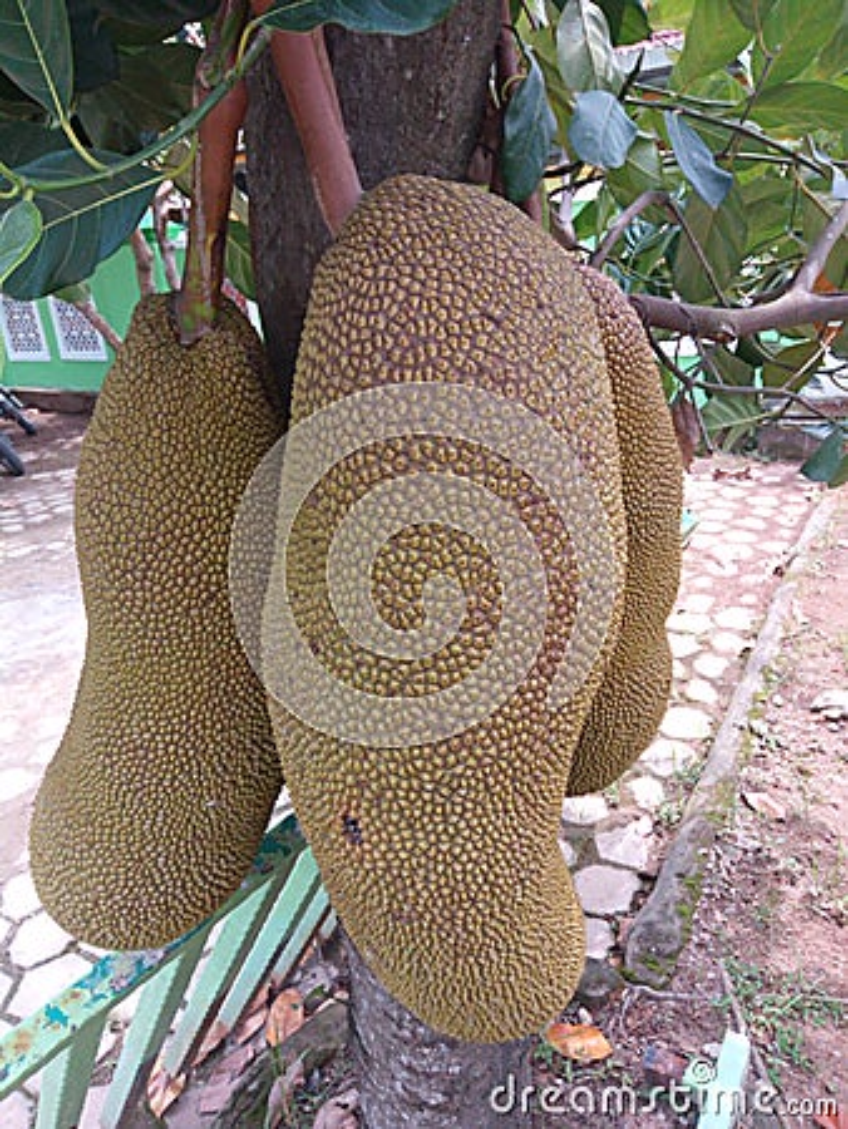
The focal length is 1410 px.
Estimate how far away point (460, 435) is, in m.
0.798
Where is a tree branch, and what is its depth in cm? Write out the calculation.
Position in the image: (676, 217)
Edge pixels: (618, 217), (726, 299)
Apparent size = sqrt((726 - 618)^2 + (299 - 217)^2) = 136 px
Actual size: about 11.3 cm
Distance = focal length * actual size / apparent size = 1410 * 11.3 / 136 = 117.2 cm
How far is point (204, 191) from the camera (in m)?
0.862
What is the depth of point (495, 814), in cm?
83.9
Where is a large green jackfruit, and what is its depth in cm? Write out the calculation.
Position in the image: (503, 771)
Edge pixels: (450, 1034), (457, 191)
Apparent size = sqrt((457 - 450)^2 + (1034 - 191)^2) = 843 px
Actual size: about 49.3 cm
Distance = focal length * actual size / apparent size = 1410 * 49.3 / 843 = 82.5 cm
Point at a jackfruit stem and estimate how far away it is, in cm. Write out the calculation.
Position in the image: (317, 119)
Edge pixels: (269, 1), (344, 219)
Apparent size = sqrt((344 - 269)^2 + (219 - 1)^2) = 231 px
Actual size: about 13.5 cm
Distance = focal length * actual size / apparent size = 1410 * 13.5 / 231 = 82.4 cm
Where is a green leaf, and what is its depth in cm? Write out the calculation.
Position in the image: (528, 136)
Edge pixels: (520, 199), (530, 53)
Apparent size = sqrt((530 - 520)^2 + (199 - 53)^2) = 146 px
Actual size: about 9.4 cm
Distance = focal length * actual size / apparent size = 1410 * 9.4 / 146 = 90.8 cm
